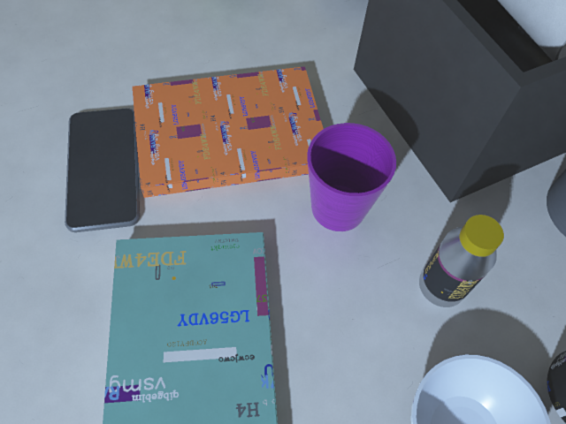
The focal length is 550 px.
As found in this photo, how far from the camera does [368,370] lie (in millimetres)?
470

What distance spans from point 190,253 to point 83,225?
0.109m

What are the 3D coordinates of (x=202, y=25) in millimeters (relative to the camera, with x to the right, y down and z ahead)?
(-98, -228, 669)

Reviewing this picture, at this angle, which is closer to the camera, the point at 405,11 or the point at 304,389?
the point at 304,389

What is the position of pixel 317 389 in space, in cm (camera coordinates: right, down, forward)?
(2.9, 15.0, 46.0)

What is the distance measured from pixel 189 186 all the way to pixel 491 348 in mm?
318

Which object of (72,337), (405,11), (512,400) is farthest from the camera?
(405,11)

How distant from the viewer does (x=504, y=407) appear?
44.8 cm

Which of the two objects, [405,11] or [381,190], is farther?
[405,11]

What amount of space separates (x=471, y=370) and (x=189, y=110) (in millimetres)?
369

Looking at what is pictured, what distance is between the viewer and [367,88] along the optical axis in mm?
630

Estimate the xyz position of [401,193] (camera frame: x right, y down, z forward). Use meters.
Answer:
(0.122, -0.019, 0.561)

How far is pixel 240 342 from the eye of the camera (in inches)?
18.05

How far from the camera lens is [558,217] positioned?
543 millimetres

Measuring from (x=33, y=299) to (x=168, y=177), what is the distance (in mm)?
164

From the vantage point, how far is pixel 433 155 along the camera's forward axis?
0.554 metres

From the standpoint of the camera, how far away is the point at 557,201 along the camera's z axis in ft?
1.774

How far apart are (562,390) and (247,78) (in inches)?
16.77

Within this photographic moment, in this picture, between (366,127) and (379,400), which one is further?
(366,127)

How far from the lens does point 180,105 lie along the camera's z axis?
581 millimetres

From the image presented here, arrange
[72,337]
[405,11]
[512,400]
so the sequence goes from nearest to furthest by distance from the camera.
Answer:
[512,400] → [72,337] → [405,11]

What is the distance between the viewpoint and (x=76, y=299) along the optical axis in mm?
489

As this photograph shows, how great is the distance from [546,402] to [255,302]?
0.261 metres
